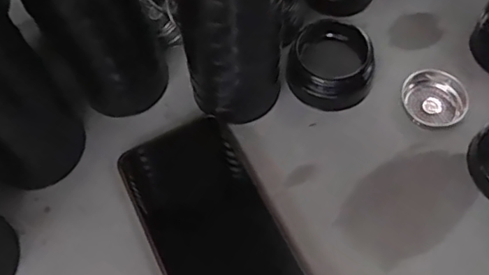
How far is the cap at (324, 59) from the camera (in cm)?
41.6
